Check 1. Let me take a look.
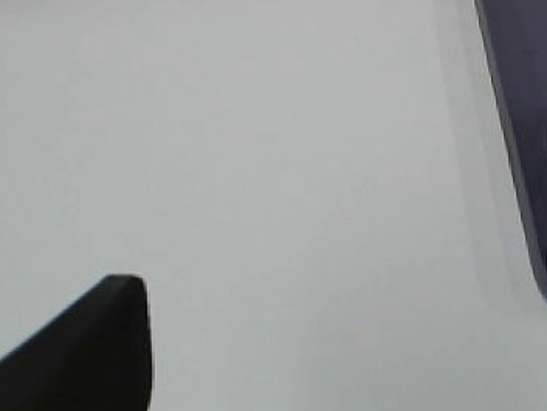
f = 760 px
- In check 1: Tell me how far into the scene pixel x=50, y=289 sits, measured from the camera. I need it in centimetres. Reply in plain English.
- Its depth is about 43.5 cm.
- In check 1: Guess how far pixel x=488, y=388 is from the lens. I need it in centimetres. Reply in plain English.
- Roughly 36.8 cm.
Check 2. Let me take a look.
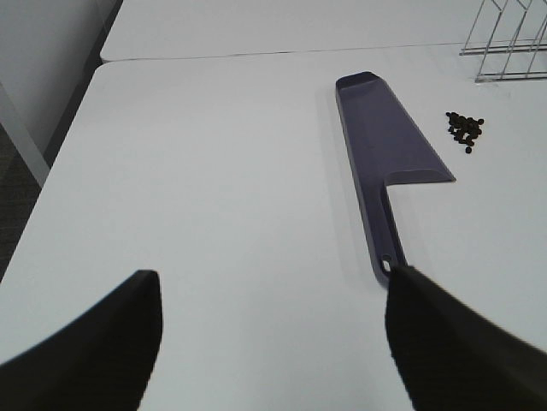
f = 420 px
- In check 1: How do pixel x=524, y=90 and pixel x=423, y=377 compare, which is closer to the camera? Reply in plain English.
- The closer one is pixel x=423, y=377.
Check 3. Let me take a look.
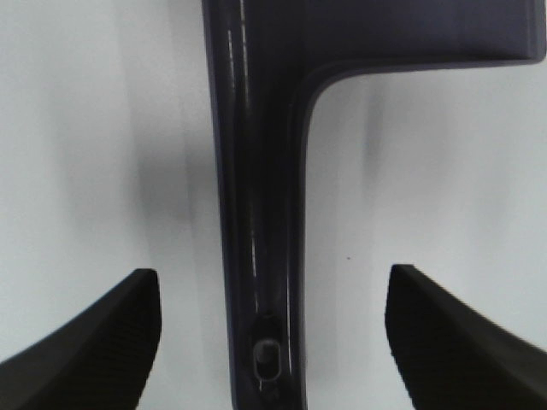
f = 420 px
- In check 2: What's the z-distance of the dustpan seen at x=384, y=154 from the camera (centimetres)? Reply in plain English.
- Roughly 50.6 cm from the viewpoint.
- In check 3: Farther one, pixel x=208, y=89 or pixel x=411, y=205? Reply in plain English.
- Pixel x=411, y=205, by depth.
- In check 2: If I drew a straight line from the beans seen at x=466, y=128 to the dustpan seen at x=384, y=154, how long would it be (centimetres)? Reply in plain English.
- Around 11.5 cm.
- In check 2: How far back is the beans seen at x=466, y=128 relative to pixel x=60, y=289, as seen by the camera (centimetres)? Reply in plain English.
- By about 12.3 cm.
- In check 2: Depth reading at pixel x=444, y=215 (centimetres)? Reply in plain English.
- Around 44.8 cm.
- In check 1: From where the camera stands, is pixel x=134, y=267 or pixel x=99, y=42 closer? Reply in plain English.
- Pixel x=134, y=267, by the look of it.
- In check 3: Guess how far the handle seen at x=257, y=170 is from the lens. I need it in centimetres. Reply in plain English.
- The camera is 15.3 cm from the handle seen at x=257, y=170.
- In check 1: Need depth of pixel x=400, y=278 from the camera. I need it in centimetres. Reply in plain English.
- I'd say 40.9 cm.
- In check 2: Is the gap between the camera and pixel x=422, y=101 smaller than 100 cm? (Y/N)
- Y.
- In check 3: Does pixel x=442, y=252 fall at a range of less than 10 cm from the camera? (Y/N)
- N.
